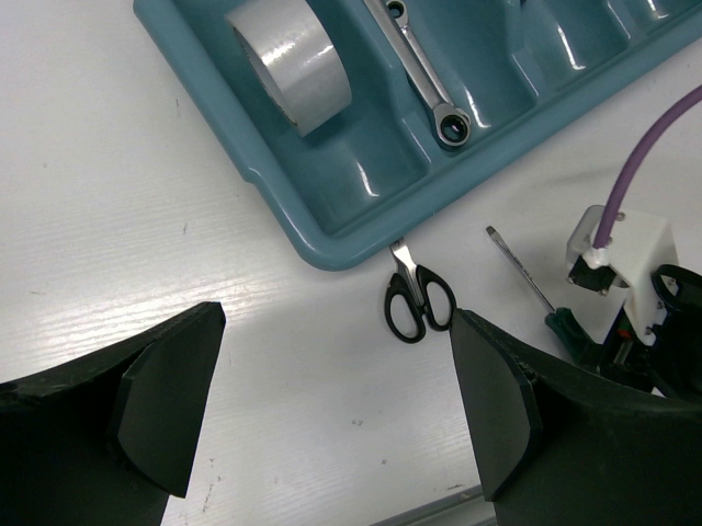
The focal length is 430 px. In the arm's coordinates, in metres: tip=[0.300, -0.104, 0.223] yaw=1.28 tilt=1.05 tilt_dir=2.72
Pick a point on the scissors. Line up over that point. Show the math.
Scissors: pixel (417, 305)
Spot straight below the gripper: (290, 325)
Offset right in the image ≈ 0.108 m
Offset up in the image ≈ 0.019 m
Image right, in the arm's axes = (cos(yaw), sin(yaw)) = (cos(1.28), sin(1.28)) = (0.287, 0.958)
Image up, in the arm's axes = (-sin(yaw), cos(yaw)) = (-0.958, 0.287)
Move = offset right * image right + offset up * image up = 0.108 * (0.287, 0.958) + 0.019 * (-0.958, 0.287) = (0.013, 0.109) m
New position = tip + move = (0.300, -0.104) + (0.013, 0.109) = (0.313, 0.005) m
Length of the move = sqrt(0.013^2 + 0.109^2) = 0.110 m
Lined up before the move (within 0.02 m)? 0.110 >= 0.02, so no
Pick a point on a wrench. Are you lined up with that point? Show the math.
Wrench: pixel (422, 77)
Spot straight below the gripper: (290, 325)
Offset right in the image ≈ 0.111 m
Offset up in the image ≈ 0.222 m
Image right, in the arm's axes = (cos(yaw), sin(yaw)) = (cos(1.28), sin(1.28)) = (0.287, 0.958)
Image up, in the arm's axes = (-sin(yaw), cos(yaw)) = (-0.958, 0.287)
Move = offset right * image right + offset up * image up = 0.111 * (0.287, 0.958) + 0.222 * (-0.958, 0.287) = (-0.181, 0.170) m
New position = tip + move = (0.300, -0.104) + (-0.181, 0.170) = (0.119, 0.066) m
Length of the move = sqrt((-0.181)^2 + 0.170^2) = 0.248 m
Lined up (within 0.02 m)? 0.248 >= 0.02, so no
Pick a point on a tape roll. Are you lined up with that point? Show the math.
Tape roll: pixel (291, 60)
Spot straight below the gripper: (290, 325)
Offset right in the image ≈ -0.011 m
Offset up in the image ≈ 0.170 m
Image right, in the arm's axes = (cos(yaw), sin(yaw)) = (cos(1.28), sin(1.28)) = (0.287, 0.958)
Image up, in the arm's axes = (-sin(yaw), cos(yaw)) = (-0.958, 0.287)
Move = offset right * image right + offset up * image up = -0.011 * (0.287, 0.958) + 0.170 * (-0.958, 0.287) = (-0.166, 0.038) m
New position = tip + move = (0.300, -0.104) + (-0.166, 0.038) = (0.134, -0.066) m
Length of the move = sqrt((-0.166)^2 + 0.038^2) = 0.170 m
Lined up (within 0.02 m)? 0.170 >= 0.02, so no
